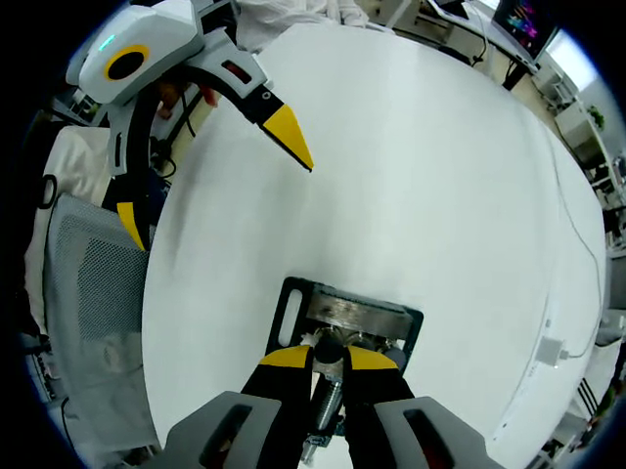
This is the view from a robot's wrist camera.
Input: the camera and the spot at (356, 256) more than 30 centimeters apart?
Output: no
Input: distance camera the dark round stopper at (328, 346)
Reply in plain English.
Output: Its depth is about 11.8 centimeters.
Input: farther from camera: the spot at (420, 118) or the spot at (461, 371)? Reply in plain English.
Output: The spot at (420, 118) is further.
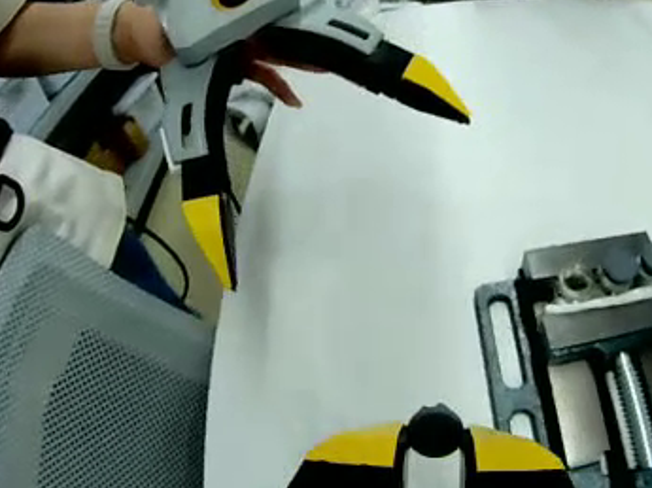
Input: the camera and the stopper at (435, 426) more than 20 centimeters apart?
Output: no
Input: distance camera the spot at (545, 324)
Reply in plain English.
Output: Its depth is about 16.9 centimeters.
Input: farther from camera: the spot at (159, 292) or the spot at (250, 311)? Reply in plain English.
Output: The spot at (159, 292) is further.
